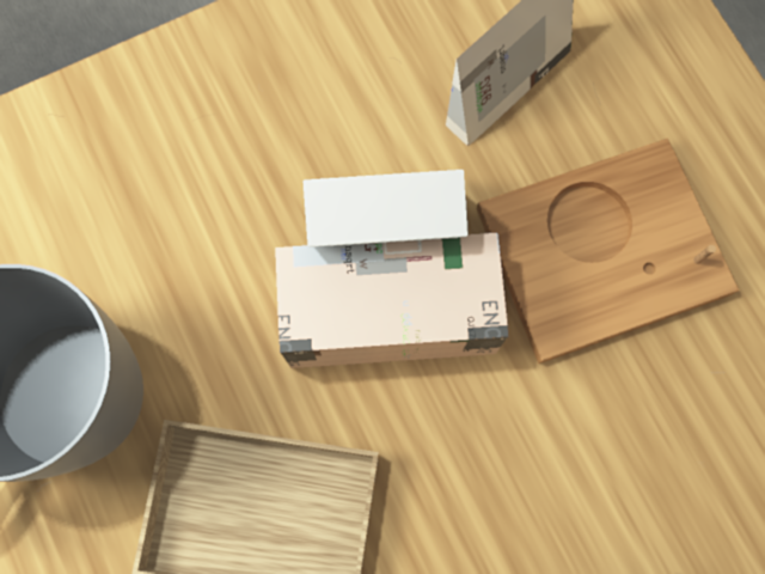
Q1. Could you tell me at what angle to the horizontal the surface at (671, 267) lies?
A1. about 0°

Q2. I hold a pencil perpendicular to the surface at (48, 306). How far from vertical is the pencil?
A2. about 82°

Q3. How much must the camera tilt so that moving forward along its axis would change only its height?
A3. about 14°

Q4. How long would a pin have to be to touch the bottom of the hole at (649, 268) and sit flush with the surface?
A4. about 0.004 m

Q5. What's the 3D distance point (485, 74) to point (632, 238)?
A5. about 0.122 m

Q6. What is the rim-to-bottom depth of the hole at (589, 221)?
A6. about 0.008 m

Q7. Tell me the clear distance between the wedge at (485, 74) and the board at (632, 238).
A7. about 0.037 m

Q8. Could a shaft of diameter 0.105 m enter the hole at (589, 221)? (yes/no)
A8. no

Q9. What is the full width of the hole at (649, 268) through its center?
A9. about 0.007 m

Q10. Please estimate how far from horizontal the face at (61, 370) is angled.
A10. about 0°

